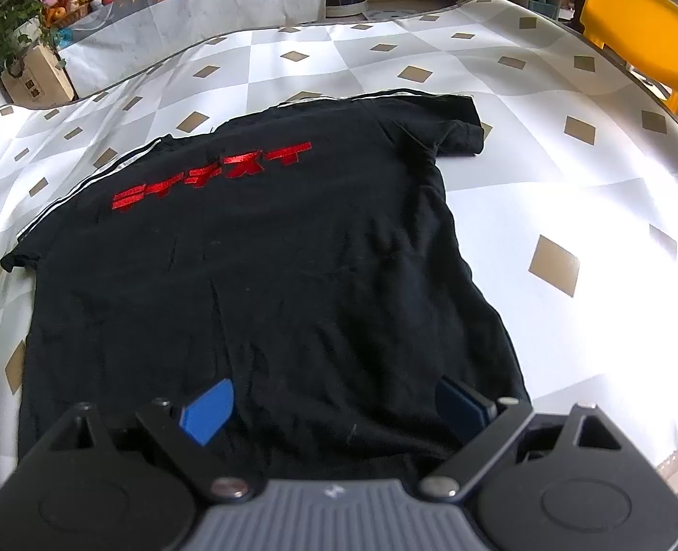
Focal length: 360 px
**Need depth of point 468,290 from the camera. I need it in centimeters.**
Depth: 23.9 cm.

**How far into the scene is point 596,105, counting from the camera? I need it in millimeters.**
I'd estimate 389 mm.

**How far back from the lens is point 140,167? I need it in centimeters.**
It's about 36.4 cm away.

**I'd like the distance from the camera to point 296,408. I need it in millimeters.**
Roughly 209 mm from the viewpoint.

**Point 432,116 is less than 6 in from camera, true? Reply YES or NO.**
NO.

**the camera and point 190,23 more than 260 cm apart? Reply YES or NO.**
NO.

